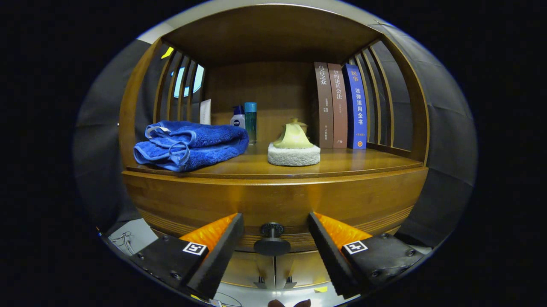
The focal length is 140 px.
Prompt: I want to know how far the countertop at pixel (363, 164) is from the camera.
A: 0.079 m
B: 0.350 m
C: 0.166 m
D: 0.736 m
Response: C

Prompt: I want to know how far the point at (372, 197) is from the camera.
A: 0.130 m
B: 0.249 m
C: 0.068 m
D: 0.477 m
Response: A

Prompt: I want to know how far the point at (348, 231) is from the camera.
A: 0.090 m
B: 0.051 m
C: 0.029 m
Response: A

